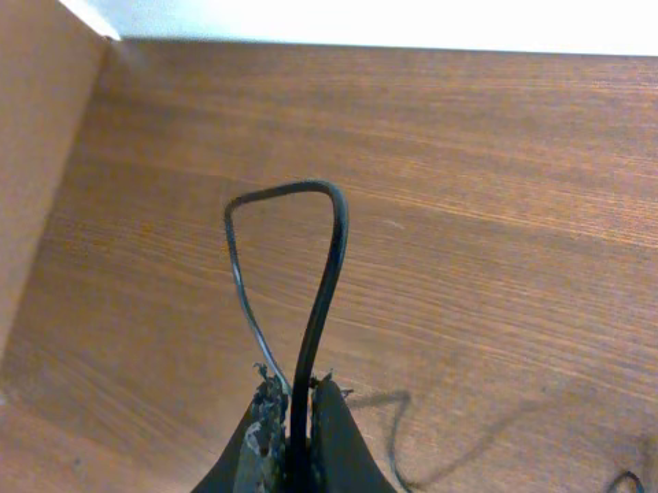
Q1. Range to the spot at pixel 204,238? (in mm)
A1. 425 millimeters

Q2. What's the as-the-crow-flies distance from the spot at pixel 546,188 to the spot at pixel 350,47? (in mm)
A2. 222 millimeters

Q3. How far would I have to move to get from the spot at pixel 326,362 to the spot at pixel 204,238 in a straight line? (in mm)
A3. 167 millimeters

